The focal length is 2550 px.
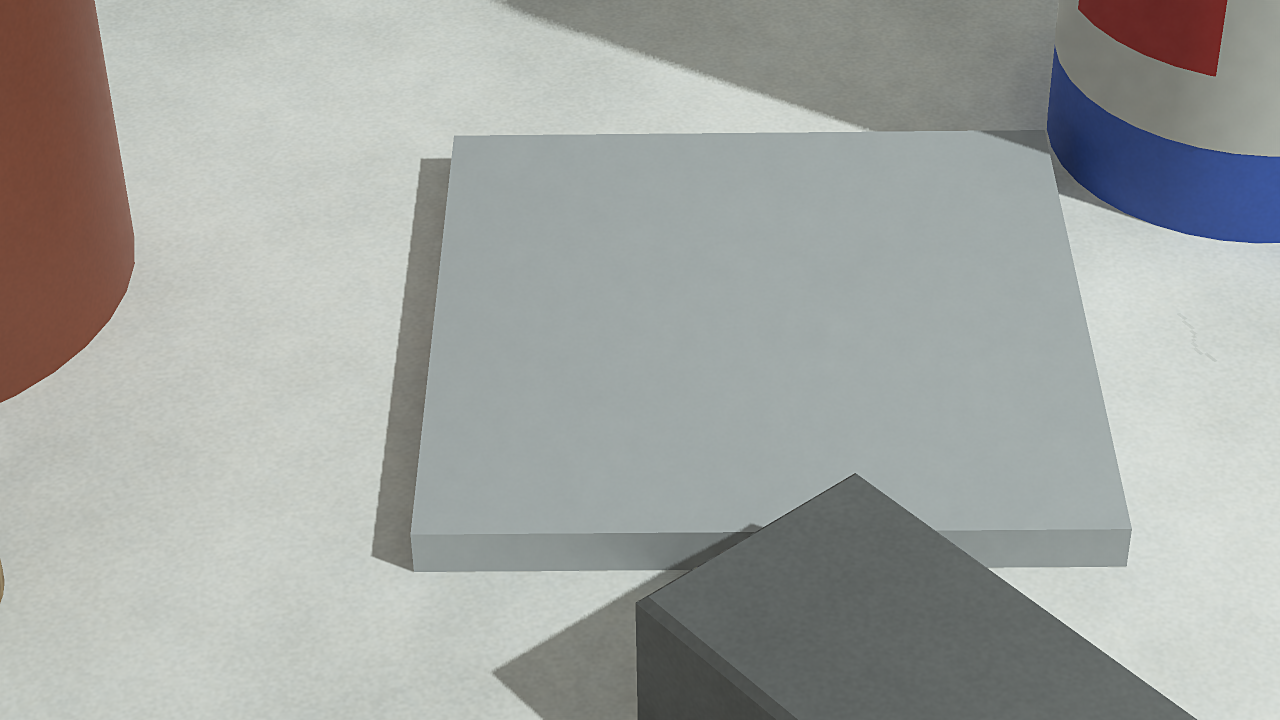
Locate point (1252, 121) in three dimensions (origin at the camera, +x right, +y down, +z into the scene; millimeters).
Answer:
(85, -33, 352)

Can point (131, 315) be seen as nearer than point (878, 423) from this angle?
No

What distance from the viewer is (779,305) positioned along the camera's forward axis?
1.129ft

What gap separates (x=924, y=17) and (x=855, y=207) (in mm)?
64

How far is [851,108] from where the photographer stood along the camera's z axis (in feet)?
1.290

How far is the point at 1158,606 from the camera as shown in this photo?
30.7cm

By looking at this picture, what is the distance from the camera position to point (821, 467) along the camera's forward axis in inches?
12.51

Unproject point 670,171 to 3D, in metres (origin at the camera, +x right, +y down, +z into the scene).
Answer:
(0.004, -0.027, 0.369)

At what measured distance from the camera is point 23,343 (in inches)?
13.31

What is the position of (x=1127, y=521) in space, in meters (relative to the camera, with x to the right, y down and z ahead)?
(0.059, 0.020, 0.309)

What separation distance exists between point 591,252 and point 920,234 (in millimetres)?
46

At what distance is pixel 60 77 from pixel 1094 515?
0.467ft

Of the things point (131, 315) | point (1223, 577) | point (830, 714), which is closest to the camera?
point (830, 714)

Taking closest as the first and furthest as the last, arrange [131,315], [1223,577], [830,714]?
[830,714], [1223,577], [131,315]

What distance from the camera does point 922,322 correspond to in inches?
13.41

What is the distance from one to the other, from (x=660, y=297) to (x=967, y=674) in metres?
0.093

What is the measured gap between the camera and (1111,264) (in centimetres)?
36.1

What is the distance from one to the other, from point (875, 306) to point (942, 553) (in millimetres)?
66

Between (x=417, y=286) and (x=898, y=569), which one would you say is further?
(x=417, y=286)

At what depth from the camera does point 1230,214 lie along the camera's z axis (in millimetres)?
362

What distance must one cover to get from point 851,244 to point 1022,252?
24 millimetres

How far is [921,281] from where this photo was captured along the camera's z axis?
0.348 m
